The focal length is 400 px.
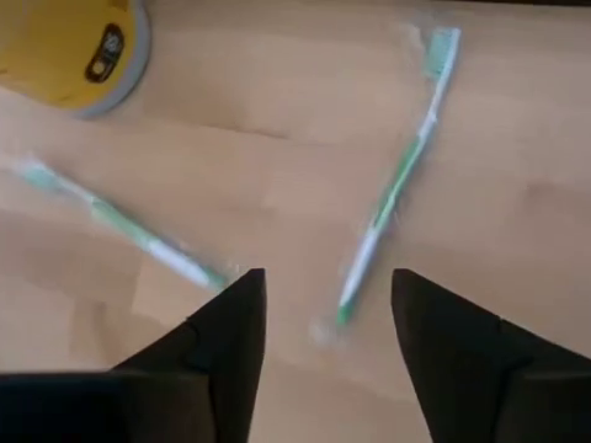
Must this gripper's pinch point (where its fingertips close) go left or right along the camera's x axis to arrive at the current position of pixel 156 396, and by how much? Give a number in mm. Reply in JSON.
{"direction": "left", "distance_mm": 25}

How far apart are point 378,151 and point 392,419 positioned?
160mm

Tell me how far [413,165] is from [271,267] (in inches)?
4.28

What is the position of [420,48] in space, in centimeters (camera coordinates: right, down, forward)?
(7.7, -10.6, 24.3)

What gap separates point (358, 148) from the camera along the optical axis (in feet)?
0.817

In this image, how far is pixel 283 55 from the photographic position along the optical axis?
0.266 m

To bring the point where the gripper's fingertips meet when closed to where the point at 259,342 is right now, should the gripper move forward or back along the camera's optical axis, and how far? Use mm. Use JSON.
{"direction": "back", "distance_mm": 18}

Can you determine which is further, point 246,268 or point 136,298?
point 136,298

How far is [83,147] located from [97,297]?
11.5cm

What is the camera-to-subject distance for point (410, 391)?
233 mm

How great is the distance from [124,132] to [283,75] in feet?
0.415

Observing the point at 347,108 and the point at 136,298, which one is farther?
the point at 136,298

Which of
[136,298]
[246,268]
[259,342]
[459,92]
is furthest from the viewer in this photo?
[136,298]

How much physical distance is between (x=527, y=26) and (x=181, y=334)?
0.258 meters

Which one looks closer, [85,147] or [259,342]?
[259,342]

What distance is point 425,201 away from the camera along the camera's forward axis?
237 mm

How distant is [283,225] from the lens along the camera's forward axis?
0.849 feet

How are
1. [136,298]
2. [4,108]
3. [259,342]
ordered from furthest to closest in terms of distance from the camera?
[4,108]
[136,298]
[259,342]

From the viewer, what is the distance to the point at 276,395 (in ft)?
0.831

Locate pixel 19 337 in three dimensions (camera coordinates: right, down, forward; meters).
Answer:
(-0.215, 0.091, 0.310)

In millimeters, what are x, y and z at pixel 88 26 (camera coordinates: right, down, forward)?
(-125, -118, 238)

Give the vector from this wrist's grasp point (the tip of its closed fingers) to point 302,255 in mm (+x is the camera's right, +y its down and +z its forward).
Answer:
(-6, 4, 145)

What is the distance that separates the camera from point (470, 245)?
0.229 metres

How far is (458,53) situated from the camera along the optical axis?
0.777ft

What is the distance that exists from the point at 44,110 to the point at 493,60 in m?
0.328

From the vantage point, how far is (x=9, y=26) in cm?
20.4

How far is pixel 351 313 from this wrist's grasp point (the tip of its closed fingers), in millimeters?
142
